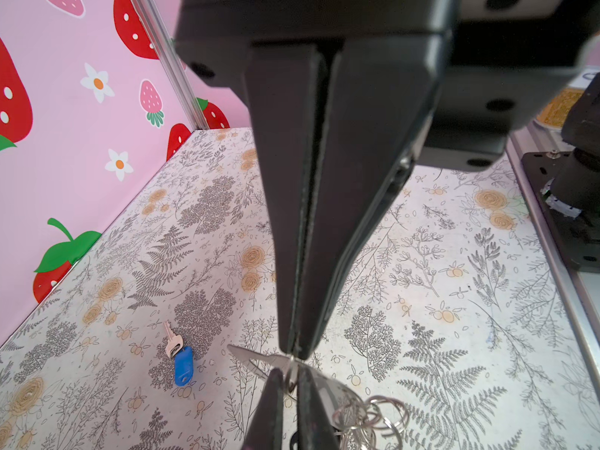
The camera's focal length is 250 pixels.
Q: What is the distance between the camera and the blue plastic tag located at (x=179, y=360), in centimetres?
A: 28.9
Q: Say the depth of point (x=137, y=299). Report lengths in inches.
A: 14.5
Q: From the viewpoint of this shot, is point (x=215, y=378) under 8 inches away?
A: no
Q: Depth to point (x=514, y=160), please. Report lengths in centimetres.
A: 41.5
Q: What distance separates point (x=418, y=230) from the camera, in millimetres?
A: 362
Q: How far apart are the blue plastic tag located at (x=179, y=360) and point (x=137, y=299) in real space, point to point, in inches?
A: 5.4
